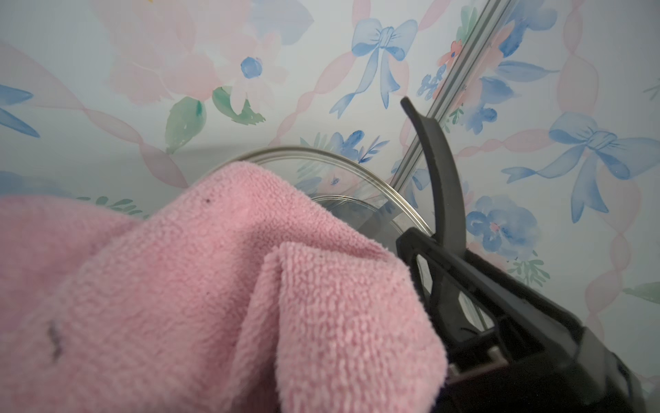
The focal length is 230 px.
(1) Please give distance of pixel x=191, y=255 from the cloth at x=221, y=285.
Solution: 0.013 meters or so.
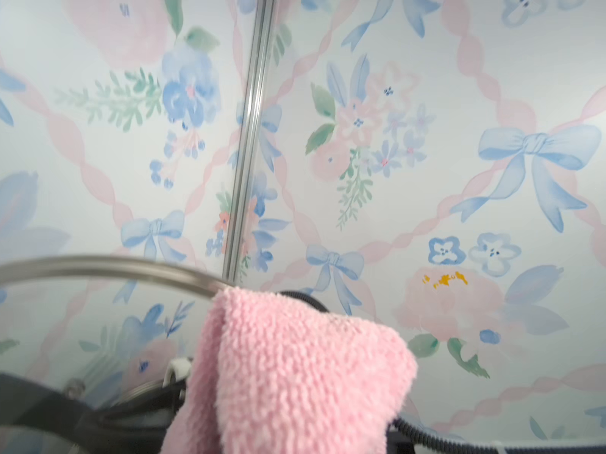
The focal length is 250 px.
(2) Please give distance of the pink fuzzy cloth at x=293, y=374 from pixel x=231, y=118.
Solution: 0.673 meters or so.
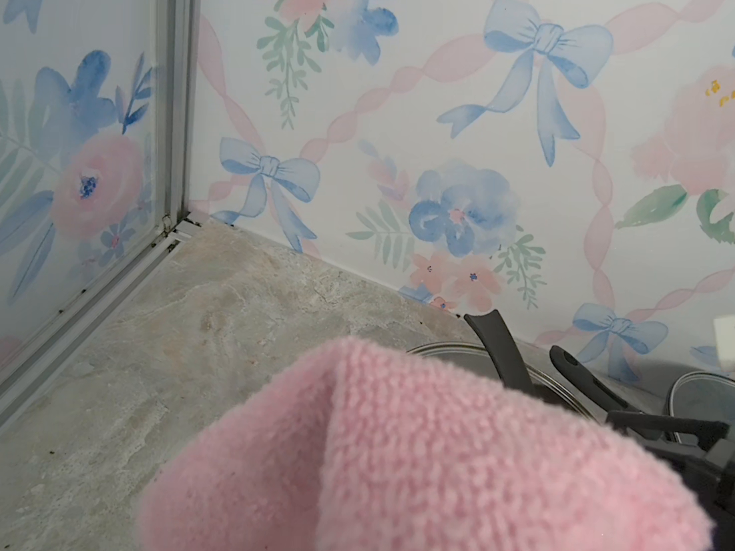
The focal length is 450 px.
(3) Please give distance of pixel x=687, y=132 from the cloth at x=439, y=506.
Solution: 0.611 meters or so.
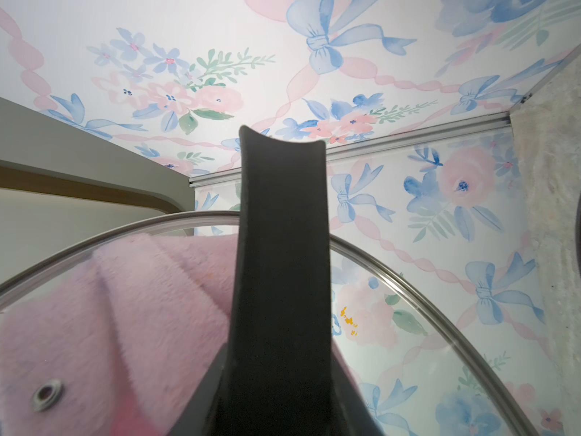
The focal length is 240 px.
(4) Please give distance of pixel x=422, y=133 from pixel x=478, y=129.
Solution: 0.126 meters or so.
